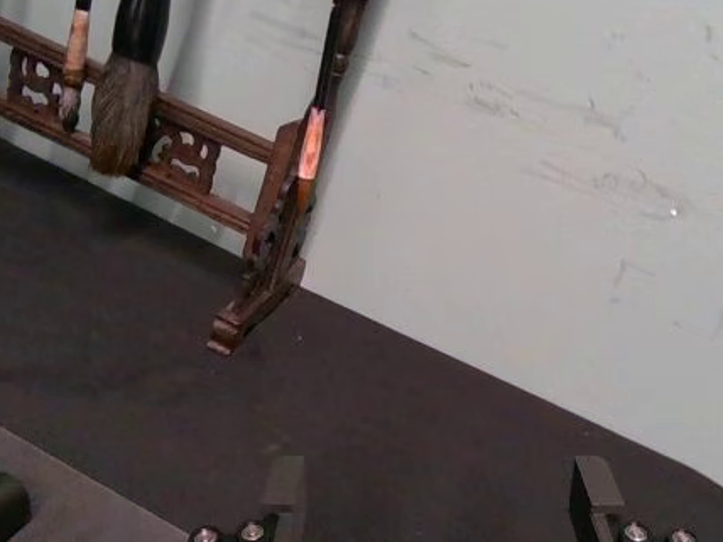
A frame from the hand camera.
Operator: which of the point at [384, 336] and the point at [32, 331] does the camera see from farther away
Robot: I'd go with the point at [384, 336].
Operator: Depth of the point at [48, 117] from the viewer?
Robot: I'd estimate 40.8 cm.
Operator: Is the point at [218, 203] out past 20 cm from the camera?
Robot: Yes.
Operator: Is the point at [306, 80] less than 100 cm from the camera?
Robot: Yes.
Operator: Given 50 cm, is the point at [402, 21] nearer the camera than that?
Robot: Yes.
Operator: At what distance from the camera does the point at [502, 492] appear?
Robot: The depth is 34.1 cm.
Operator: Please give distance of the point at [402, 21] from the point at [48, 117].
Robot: 21.8 cm or so.
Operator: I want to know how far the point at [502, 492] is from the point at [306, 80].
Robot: Around 26.3 cm, point to point.
